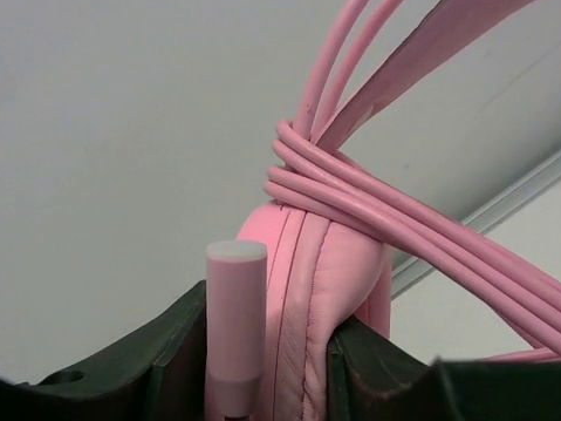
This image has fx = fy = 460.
- In this image, which is closer: pixel x=73, y=386 or pixel x=316, y=402?
- Pixel x=73, y=386
- Pixel x=168, y=108: less than 100 cm from camera? True or false?
- True
- please estimate depth for pixel x=104, y=126
A rough figure will do.
- 52 cm
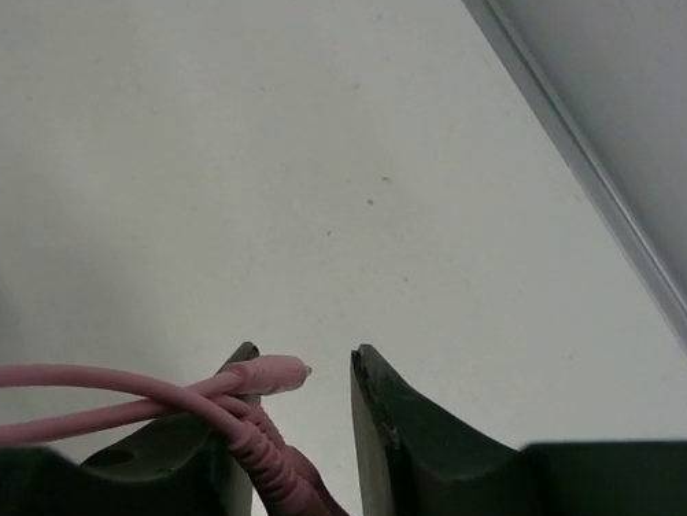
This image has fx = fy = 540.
- In this image, which is closer: pixel x=6, y=459 or pixel x=399, y=24?
- Pixel x=6, y=459
- Pixel x=377, y=397: less than 20 cm from camera? True or false?
- True
- please estimate depth for pixel x=418, y=70
A rough figure will do.
- 50 cm
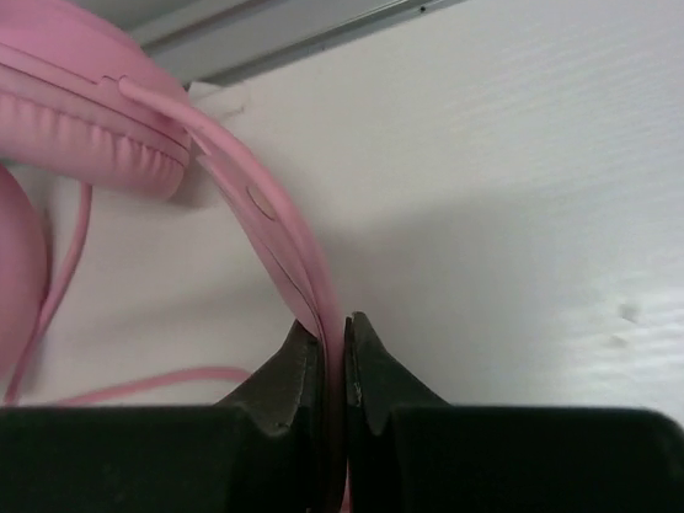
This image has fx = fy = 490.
- In this image, which is closer: pixel x=385, y=52 or pixel x=17, y=58?
- Pixel x=17, y=58
- Pixel x=287, y=129: less than 9 cm from camera? True or false?
- False
- please estimate depth for pixel x=613, y=54
A rough figure will do.
- 16 cm
